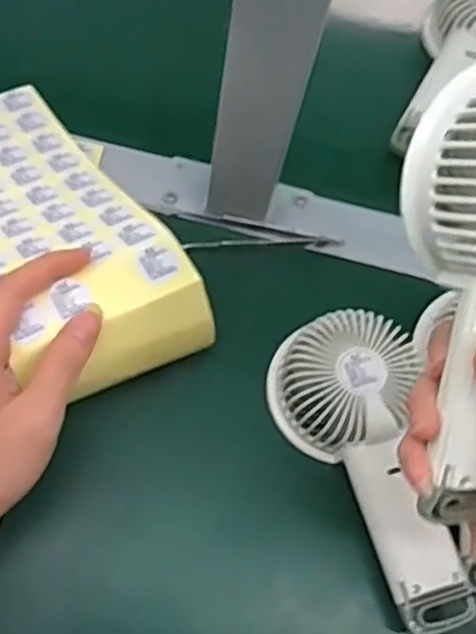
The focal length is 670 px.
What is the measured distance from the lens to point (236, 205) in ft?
1.418

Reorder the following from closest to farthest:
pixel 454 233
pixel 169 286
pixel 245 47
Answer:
pixel 454 233
pixel 245 47
pixel 169 286

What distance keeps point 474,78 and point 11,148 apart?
303mm

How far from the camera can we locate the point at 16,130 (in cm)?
46.3

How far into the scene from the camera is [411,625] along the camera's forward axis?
1.163ft

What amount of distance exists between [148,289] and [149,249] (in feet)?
0.082

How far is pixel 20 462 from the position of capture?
31.5 cm

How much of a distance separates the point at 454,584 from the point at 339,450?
92 mm

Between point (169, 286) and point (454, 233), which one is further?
point (169, 286)

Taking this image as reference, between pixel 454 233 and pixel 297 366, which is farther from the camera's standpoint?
pixel 297 366

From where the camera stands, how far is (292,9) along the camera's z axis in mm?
301

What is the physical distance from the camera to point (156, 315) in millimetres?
363

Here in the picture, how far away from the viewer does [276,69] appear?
331 millimetres

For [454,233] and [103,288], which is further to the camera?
[103,288]

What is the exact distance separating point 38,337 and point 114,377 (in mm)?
56

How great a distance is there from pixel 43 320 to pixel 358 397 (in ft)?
0.576

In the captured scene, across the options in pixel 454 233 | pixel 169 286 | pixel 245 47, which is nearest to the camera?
pixel 454 233

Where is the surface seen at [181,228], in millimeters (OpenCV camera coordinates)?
(-37, -56, 440)

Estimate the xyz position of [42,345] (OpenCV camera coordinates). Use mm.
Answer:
(-100, 15, 337)

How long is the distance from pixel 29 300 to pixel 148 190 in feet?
0.497

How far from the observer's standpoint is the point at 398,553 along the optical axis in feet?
1.198

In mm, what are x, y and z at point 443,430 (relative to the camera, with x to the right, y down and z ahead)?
(83, 47, 281)

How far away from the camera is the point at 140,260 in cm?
36.6
